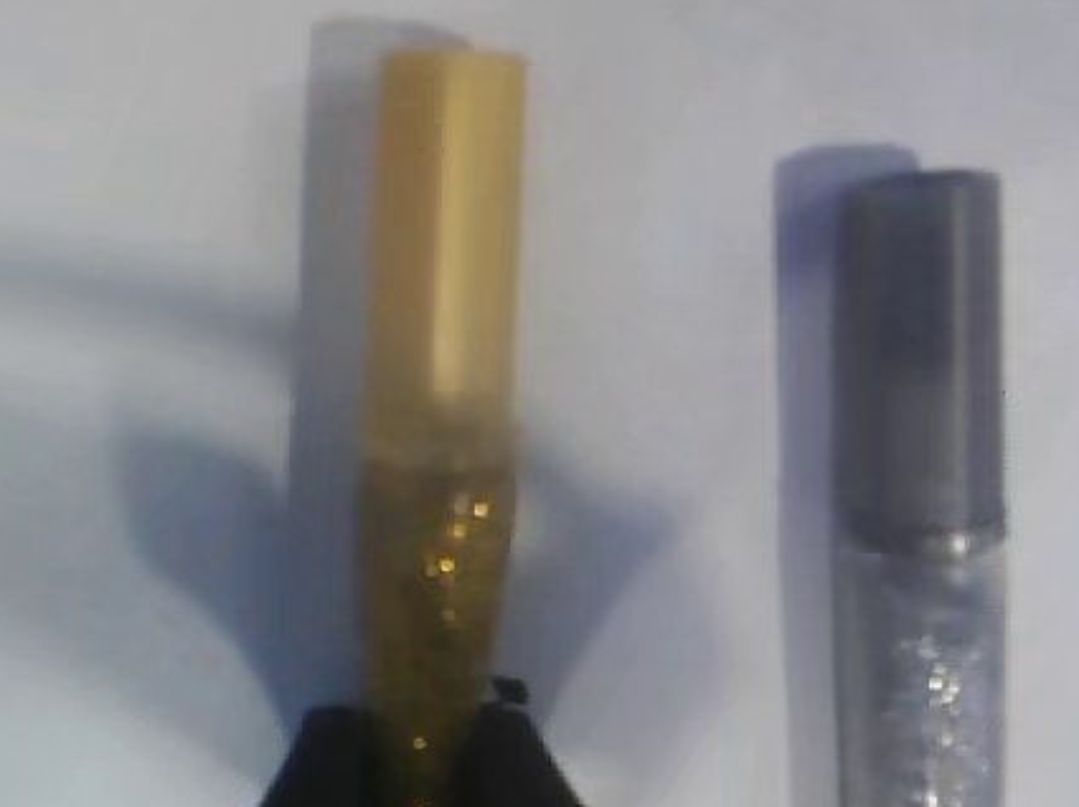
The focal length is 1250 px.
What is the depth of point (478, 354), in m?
0.102
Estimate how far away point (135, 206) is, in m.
0.105
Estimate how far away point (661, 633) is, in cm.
12.2
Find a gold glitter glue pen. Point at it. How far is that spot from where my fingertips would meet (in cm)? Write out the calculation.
Where the fingertips would meet: pixel (419, 799), depth ≈ 12.0 cm
Gold glitter glue pen: pixel (435, 463), depth ≈ 10.2 cm
Forward = object depth - fingertip depth = 10.2 - 12.0 = -1.8 cm
Right of the fingertips ≈ 0.1 cm
Down from the fingertips ≈ -3.2 cm
Distance = √(forward² + right² + down²) = √((-1.8)² + 0.1² + (-3.2)²) = 3.7 cm
